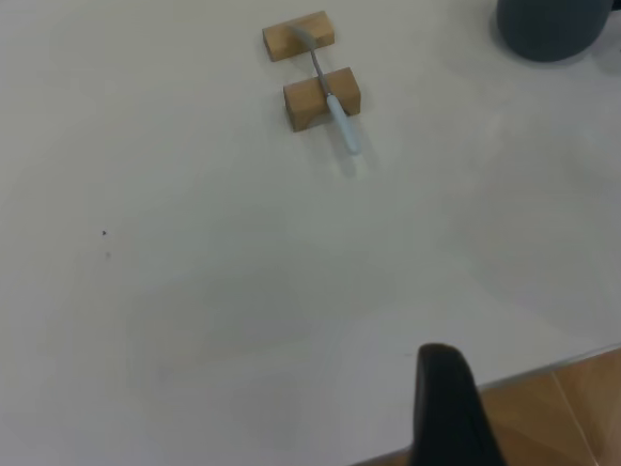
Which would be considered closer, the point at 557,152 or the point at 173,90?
the point at 557,152

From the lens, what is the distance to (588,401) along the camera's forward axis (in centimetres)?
122.9

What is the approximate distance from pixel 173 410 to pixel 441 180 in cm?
26.8

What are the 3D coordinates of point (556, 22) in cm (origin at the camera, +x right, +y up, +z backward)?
(19.4, 16.6, -52.3)

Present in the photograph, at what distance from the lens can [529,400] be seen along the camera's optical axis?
1243 mm

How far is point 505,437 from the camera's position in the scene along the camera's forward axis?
47.57 inches

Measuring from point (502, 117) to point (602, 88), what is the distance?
87 mm

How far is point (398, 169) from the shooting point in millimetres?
529

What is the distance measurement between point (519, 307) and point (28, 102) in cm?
45.1

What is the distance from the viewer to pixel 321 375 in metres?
0.460

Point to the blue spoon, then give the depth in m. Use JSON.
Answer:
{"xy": [343, 124], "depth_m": 0.524}

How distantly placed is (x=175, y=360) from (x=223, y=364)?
0.116 feet

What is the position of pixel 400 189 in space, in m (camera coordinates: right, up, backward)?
(0.072, 0.035, -0.521)

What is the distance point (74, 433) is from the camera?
1.494 ft

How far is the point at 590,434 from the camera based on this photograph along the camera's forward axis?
1.195 m

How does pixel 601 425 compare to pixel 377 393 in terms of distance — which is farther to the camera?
pixel 601 425

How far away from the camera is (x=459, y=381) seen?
107 mm

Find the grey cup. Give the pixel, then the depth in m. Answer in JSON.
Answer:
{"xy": [556, 20], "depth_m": 0.522}

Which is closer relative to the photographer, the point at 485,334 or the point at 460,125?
the point at 485,334
